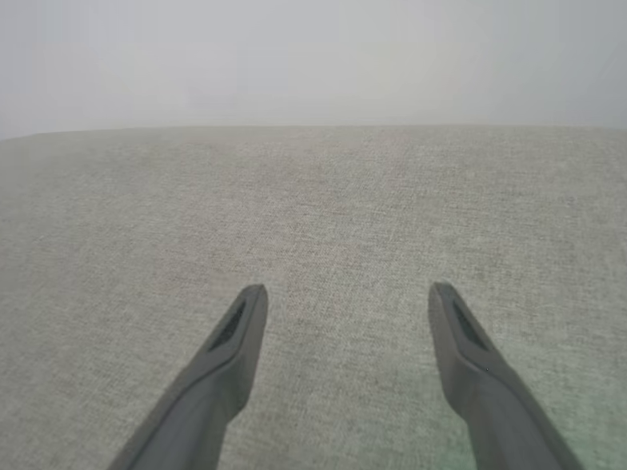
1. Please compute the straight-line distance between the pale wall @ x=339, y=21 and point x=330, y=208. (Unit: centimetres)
28.6
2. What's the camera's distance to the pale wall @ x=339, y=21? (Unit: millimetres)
402
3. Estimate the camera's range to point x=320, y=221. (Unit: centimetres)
20.0
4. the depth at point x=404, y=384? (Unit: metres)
0.126
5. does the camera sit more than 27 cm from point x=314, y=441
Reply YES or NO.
NO
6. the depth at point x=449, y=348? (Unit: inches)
3.4
